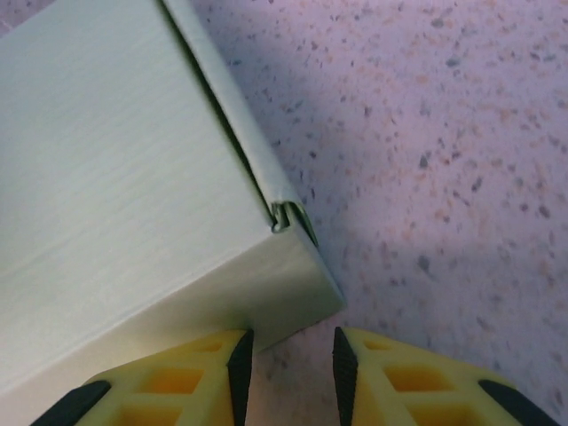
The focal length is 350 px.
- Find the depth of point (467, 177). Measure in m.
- It's 0.101 m away.
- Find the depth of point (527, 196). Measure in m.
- It's 0.096 m away.
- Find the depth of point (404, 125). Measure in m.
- It's 0.111 m away.
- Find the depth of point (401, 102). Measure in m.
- It's 0.114 m away.
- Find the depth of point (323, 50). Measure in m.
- It's 0.127 m away.
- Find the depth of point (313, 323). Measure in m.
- It's 0.099 m away.
